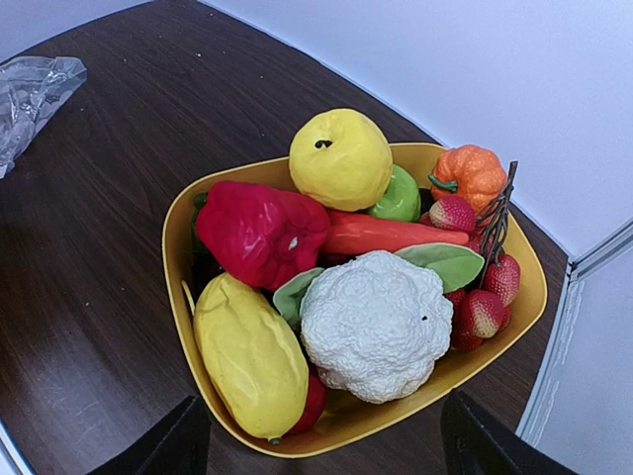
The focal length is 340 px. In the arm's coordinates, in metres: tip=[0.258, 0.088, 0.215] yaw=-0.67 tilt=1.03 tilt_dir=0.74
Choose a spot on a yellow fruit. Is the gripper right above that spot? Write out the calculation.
Yellow fruit: pixel (341, 162)
Going straight down, the gripper lands at: (288, 424)
Error right in the image ~ 0.023 m
Error up in the image ~ 0.153 m
Image right, in the arm's axes = (cos(yaw), sin(yaw)) = (cos(-0.67), sin(-0.67)) = (0.784, -0.621)
Image up, in the arm's axes = (-sin(yaw), cos(yaw)) = (0.621, 0.784)
Move = error right * image right + error up * image up = 0.023 * (0.784, -0.621) + 0.153 * (0.621, 0.784) = (0.113, 0.106) m
Target = tip + move = (0.258, 0.088) + (0.113, 0.106) = (0.371, 0.194) m
Distance to move = sqrt(0.113**2 + 0.106**2) = 0.155 m
Lined up (within 0.02 m)? 0.155 >= 0.02, so no
